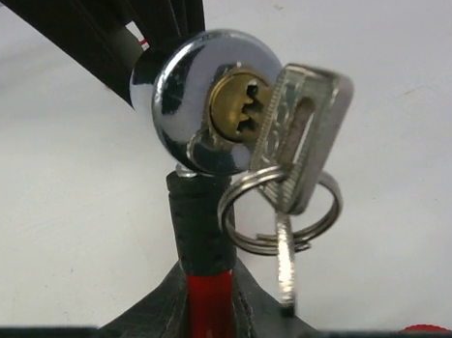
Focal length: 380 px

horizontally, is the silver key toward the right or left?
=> right
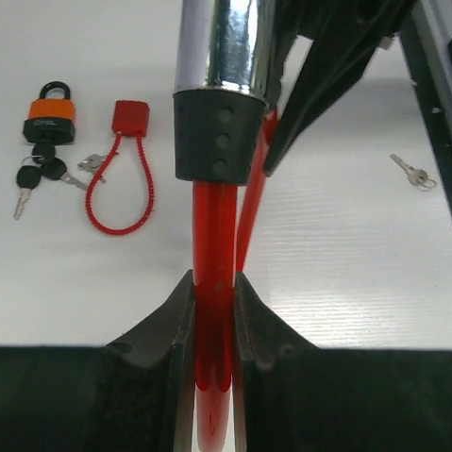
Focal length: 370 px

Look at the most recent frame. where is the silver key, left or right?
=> left
